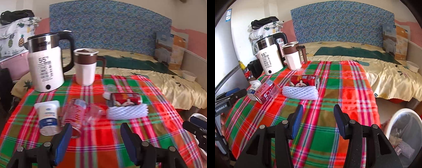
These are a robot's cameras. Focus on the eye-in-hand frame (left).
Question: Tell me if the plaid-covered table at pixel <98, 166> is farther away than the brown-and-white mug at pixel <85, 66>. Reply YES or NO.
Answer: NO

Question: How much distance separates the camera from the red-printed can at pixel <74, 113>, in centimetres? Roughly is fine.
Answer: 19cm

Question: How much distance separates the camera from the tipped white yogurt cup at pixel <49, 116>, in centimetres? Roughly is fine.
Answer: 18cm

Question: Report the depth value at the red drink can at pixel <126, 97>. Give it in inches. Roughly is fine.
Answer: 10in

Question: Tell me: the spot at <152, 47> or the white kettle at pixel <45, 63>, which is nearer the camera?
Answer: The white kettle at pixel <45, 63>

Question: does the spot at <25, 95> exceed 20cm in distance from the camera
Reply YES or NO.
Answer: YES

